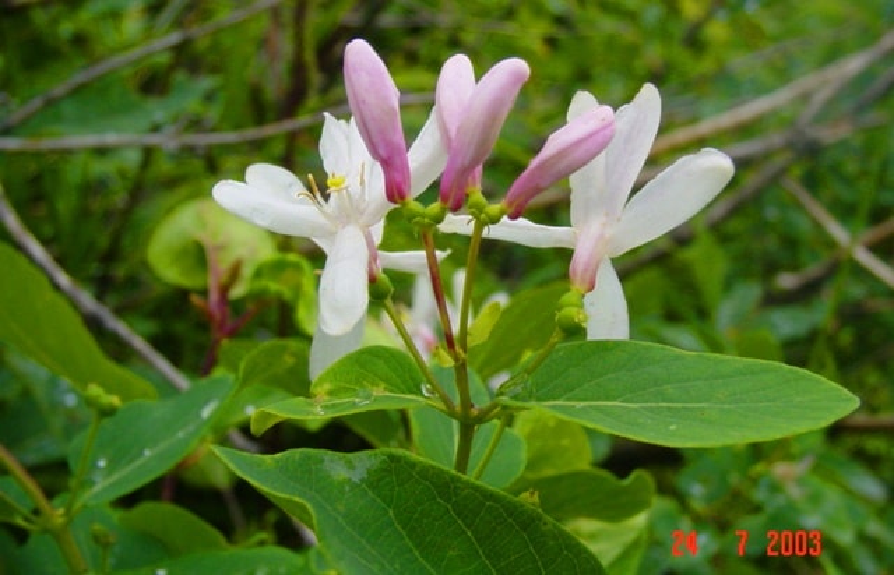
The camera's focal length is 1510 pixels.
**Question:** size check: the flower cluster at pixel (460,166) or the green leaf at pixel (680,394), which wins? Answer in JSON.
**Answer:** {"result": "flower cluster"}

